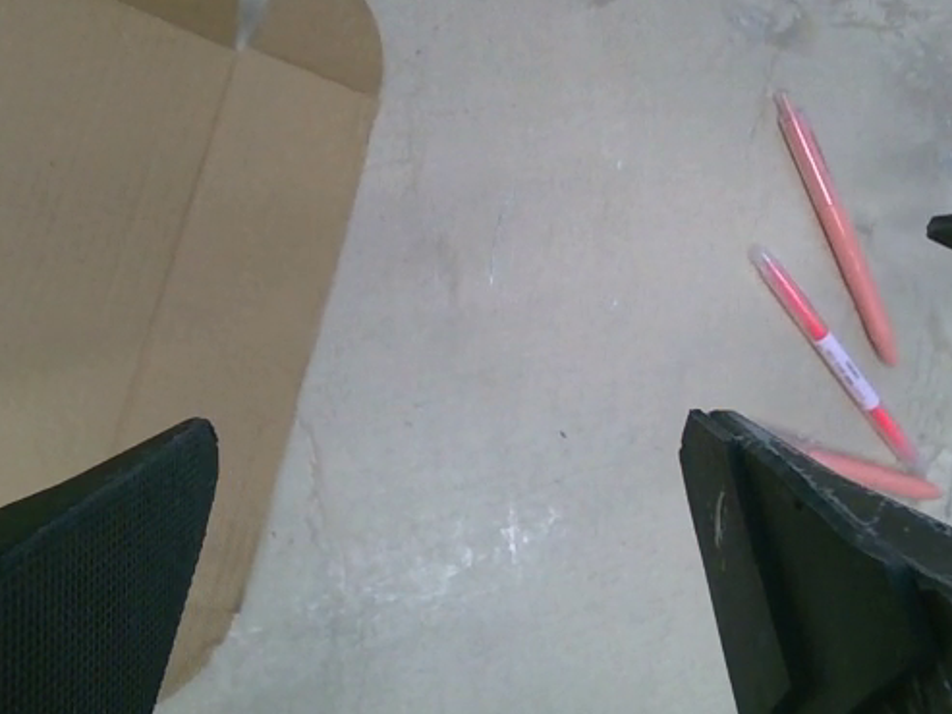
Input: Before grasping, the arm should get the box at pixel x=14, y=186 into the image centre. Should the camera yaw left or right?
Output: Left.
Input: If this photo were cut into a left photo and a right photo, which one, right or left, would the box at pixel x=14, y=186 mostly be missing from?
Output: Right.
